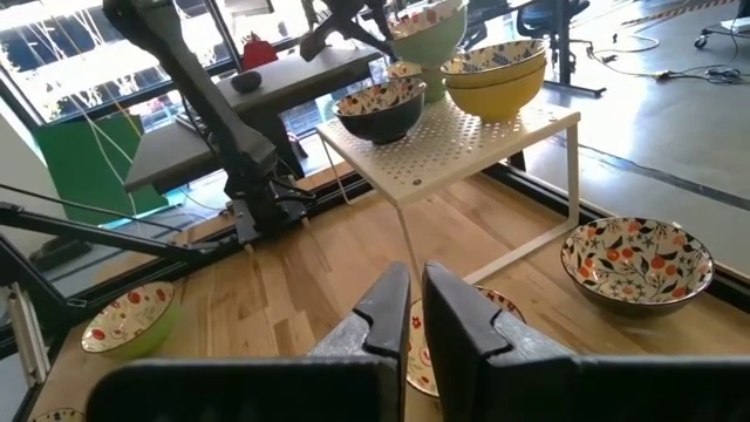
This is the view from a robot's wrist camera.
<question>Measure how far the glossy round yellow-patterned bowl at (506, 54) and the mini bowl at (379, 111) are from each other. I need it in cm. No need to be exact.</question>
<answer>17</answer>
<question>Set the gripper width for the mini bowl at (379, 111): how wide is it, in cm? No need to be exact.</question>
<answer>10</answer>
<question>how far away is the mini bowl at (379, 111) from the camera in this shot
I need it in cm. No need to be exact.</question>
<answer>43</answer>
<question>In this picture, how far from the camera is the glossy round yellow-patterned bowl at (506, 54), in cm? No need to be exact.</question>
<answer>45</answer>
